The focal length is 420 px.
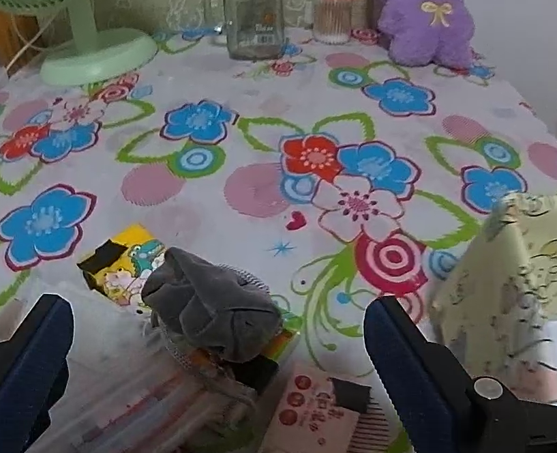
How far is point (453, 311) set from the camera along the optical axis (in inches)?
8.00

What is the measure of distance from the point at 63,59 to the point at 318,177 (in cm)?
40.2

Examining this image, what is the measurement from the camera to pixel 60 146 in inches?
14.40

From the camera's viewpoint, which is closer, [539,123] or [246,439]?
[246,439]

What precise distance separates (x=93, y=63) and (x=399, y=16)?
1.298 feet

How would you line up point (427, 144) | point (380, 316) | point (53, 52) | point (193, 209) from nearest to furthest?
point (380, 316) < point (193, 209) < point (427, 144) < point (53, 52)

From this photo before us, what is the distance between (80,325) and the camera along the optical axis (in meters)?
0.181

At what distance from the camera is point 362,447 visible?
18.4 cm

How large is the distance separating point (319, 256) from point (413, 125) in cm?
19.3

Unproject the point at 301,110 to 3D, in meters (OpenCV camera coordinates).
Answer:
(0.025, -0.114, 0.407)

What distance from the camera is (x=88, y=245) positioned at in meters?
0.275

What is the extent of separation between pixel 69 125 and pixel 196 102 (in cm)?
13.9

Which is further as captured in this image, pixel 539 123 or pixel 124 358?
pixel 539 123

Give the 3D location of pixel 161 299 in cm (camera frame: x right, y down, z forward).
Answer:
(-4.7, 3.1, 16.7)

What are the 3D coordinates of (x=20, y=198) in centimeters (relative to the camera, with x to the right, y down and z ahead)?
(-21.9, -2.0, 30.9)

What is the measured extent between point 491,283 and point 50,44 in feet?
2.371

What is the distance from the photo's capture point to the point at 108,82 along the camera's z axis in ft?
1.530

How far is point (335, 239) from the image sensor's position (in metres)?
0.283

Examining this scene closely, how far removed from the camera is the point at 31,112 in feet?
1.371

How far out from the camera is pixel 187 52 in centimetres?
52.6

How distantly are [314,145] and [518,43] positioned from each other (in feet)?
1.722

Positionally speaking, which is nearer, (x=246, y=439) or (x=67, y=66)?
(x=246, y=439)

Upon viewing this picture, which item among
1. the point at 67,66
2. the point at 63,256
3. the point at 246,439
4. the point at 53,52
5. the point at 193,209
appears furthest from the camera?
the point at 53,52
